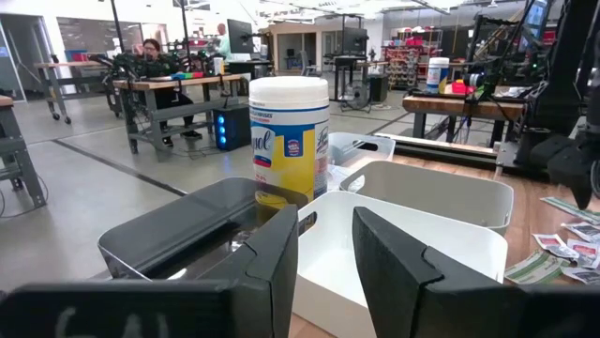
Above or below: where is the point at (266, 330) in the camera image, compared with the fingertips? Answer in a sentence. The point at (266, 330) appears below the fingertips in the camera image.
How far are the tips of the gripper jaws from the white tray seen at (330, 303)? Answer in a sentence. From the end effector fingertips to the white tray seen at (330, 303) it is 0.181m.
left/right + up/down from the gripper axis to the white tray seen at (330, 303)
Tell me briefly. Go 0.014m to the right and 0.141m down.
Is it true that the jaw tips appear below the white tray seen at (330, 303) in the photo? No.
